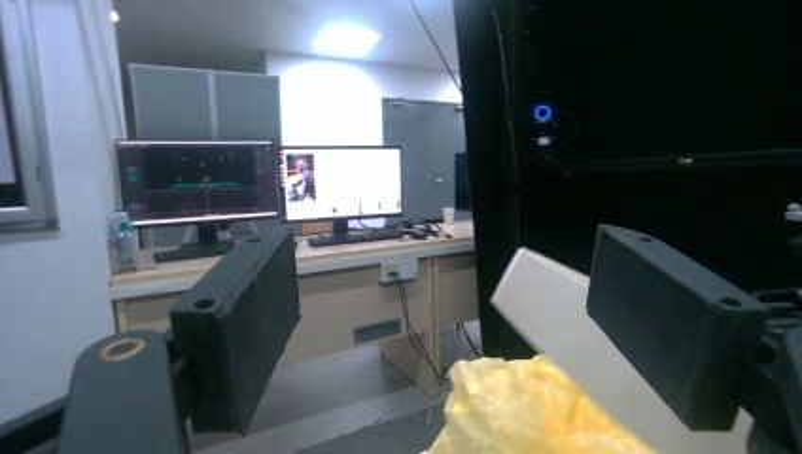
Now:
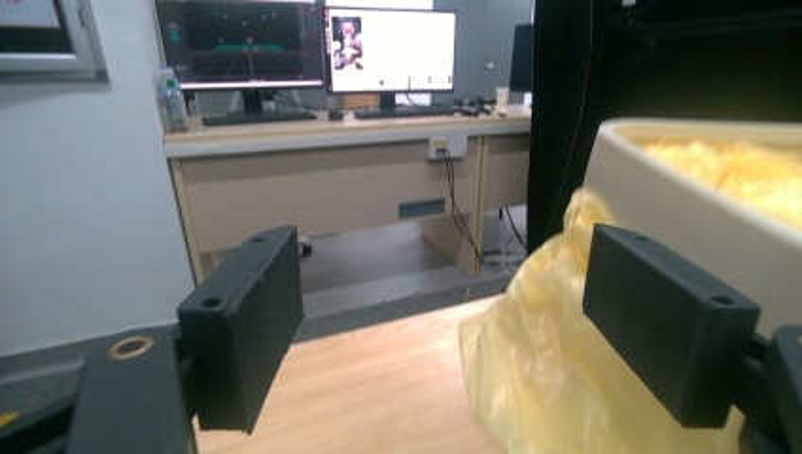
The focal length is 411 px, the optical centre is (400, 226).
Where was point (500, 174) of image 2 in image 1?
[451, 292]
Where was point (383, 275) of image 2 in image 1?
[341, 403]
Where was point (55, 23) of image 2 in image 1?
[11, 180]
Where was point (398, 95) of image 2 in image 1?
[350, 221]
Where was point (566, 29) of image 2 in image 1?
[495, 165]
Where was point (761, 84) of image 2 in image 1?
[658, 211]
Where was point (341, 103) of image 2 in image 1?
[296, 230]
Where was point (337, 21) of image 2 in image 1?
[291, 159]
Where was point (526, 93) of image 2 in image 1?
[469, 215]
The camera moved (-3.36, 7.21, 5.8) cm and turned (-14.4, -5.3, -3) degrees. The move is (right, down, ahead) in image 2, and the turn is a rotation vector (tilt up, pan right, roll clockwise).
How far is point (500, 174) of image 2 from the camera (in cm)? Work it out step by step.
Match in image 1: (451, 292)
Lens distortion: small
With the camera's turn undone = (451, 292) rotated by (14.4, 5.3, 3) degrees = (489, 192)
Disparity in y = 192 − 174 = 18 px
Pixels from centre = 192 − 226 = -34 px
Depth = (focal length × move down − pixels from centre × move ahead) / disparity = (411 × 7.21 − (-34) × 5.8) / 18 = (2963.31 − (-197.2)) / 18 = 3160.51 / 18 = 175.6 cm
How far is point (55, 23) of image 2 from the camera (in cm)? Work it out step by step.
Match in image 1: (11, 180)
Lens distortion: small
With the camera's turn undone = (11, 180) rotated by (14.4, 5.3, 3) degrees = (61, 59)
Disparity in y = 59 − 23 = 36 px
Pixels from centre = 59 − 226 = -167 px
Depth = (focal length × move down − pixels from centre × move ahead) / disparity = (411 × 7.21 − (-167) × 5.8) / 36 = (2963.31 − (-968.6)) / 36 = 3931.91 / 36 = 109.2 cm
